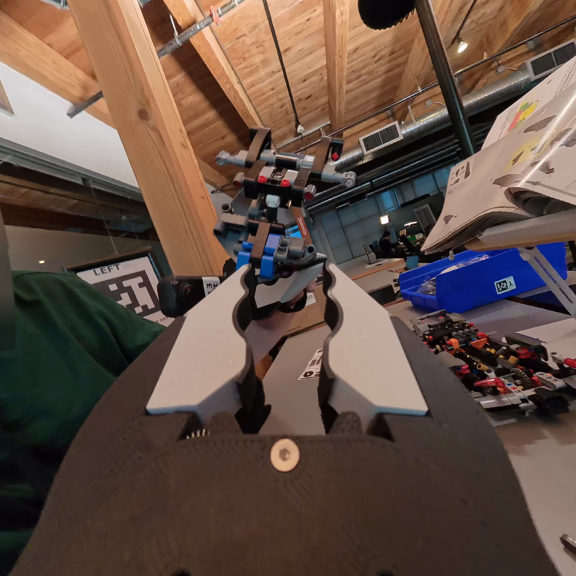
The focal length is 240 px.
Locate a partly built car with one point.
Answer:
(498,367)

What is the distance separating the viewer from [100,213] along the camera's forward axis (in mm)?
2176

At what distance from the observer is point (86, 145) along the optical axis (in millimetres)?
2166

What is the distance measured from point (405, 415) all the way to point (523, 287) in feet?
2.251

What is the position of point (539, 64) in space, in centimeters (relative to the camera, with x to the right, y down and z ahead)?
(389.4, -346.2, 374.1)

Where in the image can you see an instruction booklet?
(514, 174)

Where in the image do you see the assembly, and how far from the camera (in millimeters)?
[274,199], 160 millimeters

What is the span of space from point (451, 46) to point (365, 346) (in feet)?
18.702

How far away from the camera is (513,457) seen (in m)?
0.211

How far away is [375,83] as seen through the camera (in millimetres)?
3858

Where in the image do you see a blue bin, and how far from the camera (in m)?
[480, 286], 0.538 m

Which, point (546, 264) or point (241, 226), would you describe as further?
point (546, 264)

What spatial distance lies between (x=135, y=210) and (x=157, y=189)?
7.033ft

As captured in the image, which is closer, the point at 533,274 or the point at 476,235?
the point at 476,235

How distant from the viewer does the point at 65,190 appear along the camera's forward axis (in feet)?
6.517

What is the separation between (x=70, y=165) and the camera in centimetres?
196.3

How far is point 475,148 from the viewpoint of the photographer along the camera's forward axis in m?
0.933

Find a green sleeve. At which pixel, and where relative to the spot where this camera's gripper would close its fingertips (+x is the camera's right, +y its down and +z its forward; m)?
(62,343), offset (-0.295, 0.087, 0.163)

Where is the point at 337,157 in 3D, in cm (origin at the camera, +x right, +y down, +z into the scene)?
(3.6, -9.5, 17.6)

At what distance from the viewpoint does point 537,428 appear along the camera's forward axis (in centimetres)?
22.9

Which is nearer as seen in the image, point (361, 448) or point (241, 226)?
point (361, 448)

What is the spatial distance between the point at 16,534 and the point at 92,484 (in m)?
0.331
